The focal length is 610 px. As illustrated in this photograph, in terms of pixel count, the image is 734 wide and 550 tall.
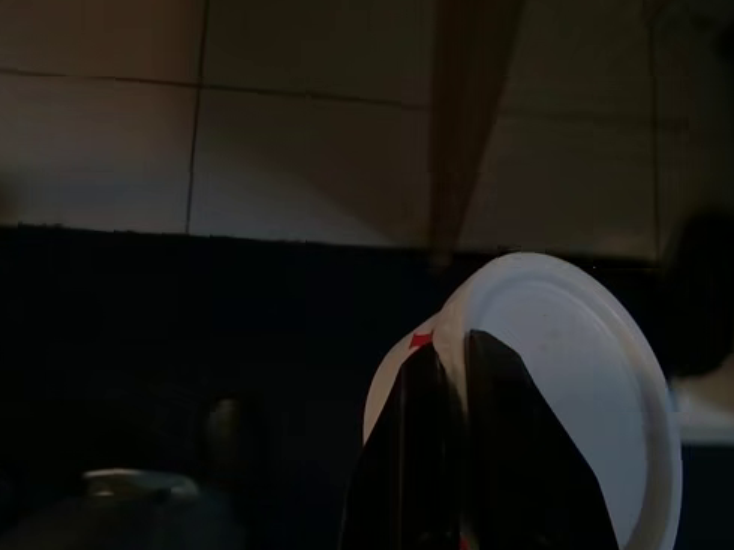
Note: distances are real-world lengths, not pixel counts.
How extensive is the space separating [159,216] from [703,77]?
0.719 metres

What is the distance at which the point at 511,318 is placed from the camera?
0.445 feet

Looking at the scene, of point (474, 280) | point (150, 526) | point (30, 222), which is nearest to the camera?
point (474, 280)

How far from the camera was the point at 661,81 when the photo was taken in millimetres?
772

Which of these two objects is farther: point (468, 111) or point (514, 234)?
point (514, 234)

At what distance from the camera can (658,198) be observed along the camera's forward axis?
2.462 feet

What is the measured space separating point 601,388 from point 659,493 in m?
0.026

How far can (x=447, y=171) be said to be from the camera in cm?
47.7

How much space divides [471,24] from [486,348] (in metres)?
0.281

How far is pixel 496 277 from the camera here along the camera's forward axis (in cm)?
13.3

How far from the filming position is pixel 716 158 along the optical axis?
0.766 metres

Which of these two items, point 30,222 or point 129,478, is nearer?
point 129,478

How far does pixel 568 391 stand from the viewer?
0.453ft

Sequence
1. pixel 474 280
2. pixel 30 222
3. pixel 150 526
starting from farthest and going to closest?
pixel 30 222 → pixel 150 526 → pixel 474 280

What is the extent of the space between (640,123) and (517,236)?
231mm

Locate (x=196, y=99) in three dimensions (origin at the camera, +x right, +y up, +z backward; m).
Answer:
(-0.203, 0.211, -0.732)

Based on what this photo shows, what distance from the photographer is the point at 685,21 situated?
78.3 cm

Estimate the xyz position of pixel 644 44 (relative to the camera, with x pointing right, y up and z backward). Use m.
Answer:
(0.371, 0.308, -0.776)

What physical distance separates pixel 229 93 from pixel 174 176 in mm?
121

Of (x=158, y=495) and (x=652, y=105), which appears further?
(x=652, y=105)

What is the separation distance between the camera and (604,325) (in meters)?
0.145

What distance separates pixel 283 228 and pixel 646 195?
1.489 feet

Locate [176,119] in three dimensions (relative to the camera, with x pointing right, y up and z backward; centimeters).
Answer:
(-22.6, 18.5, -72.7)
